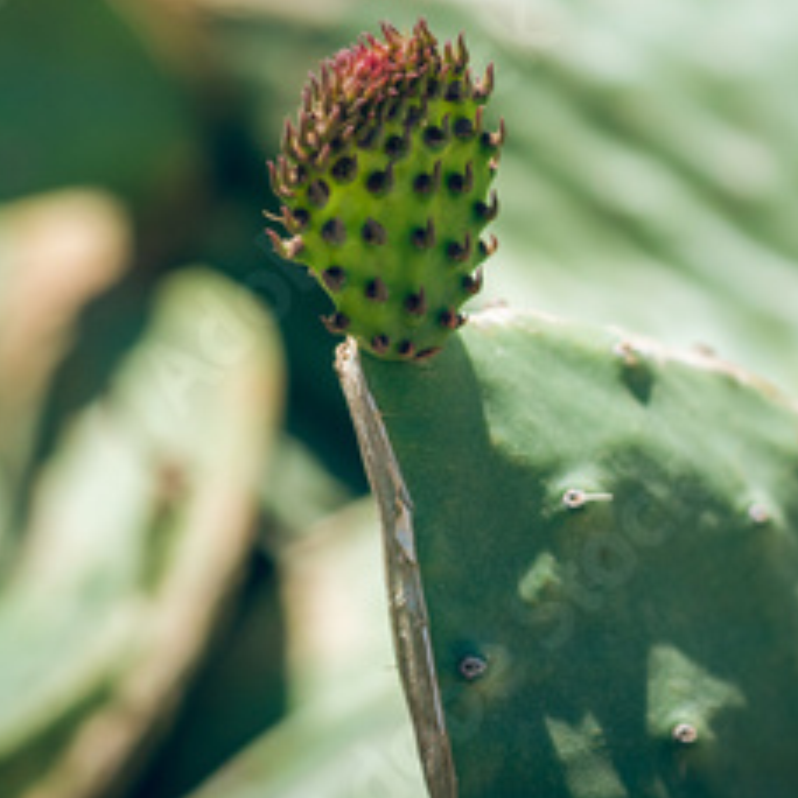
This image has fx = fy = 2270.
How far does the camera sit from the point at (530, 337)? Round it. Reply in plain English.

It's roughly 0.36m from the lens.

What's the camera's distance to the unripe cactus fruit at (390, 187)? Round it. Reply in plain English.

About 0.33m from the camera.

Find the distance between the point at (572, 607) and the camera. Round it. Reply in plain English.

Depth: 0.35m.

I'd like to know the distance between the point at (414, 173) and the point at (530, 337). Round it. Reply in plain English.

About 0.04m, straight-line.

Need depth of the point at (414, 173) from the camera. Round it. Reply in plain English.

The depth is 0.33m.

